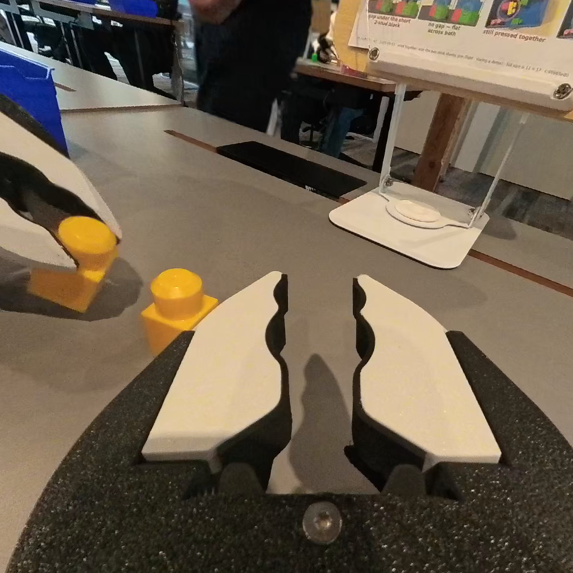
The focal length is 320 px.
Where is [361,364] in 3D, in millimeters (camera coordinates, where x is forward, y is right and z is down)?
(87, 22, 22)

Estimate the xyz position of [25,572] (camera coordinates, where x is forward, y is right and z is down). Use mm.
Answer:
(49, -37, 41)

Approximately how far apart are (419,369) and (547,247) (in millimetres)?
450

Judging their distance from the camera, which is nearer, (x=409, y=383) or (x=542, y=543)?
(x=542, y=543)

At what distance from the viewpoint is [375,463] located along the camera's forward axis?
6.9 centimetres

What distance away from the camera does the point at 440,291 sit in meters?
0.294

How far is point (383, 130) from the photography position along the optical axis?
1883 millimetres

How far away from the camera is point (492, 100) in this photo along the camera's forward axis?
0.302 m

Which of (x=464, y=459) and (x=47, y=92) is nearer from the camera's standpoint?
(x=464, y=459)

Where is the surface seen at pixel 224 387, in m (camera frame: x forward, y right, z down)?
(0.077, -0.014, 0.024)

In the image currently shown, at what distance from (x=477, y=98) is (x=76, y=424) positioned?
0.420m

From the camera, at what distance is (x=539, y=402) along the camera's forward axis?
19.7 centimetres

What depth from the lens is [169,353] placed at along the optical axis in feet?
0.291

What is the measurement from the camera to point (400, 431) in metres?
0.062

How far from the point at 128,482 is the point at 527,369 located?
26.8 cm

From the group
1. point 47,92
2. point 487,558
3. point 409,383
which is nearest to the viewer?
point 487,558

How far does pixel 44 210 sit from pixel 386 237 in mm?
302

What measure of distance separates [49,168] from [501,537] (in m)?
0.255

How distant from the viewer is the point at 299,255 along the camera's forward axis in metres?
0.324

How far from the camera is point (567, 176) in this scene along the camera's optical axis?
2.761 m

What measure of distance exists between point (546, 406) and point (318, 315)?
17.2 centimetres

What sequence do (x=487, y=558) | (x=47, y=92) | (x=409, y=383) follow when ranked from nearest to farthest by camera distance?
(x=487, y=558)
(x=409, y=383)
(x=47, y=92)
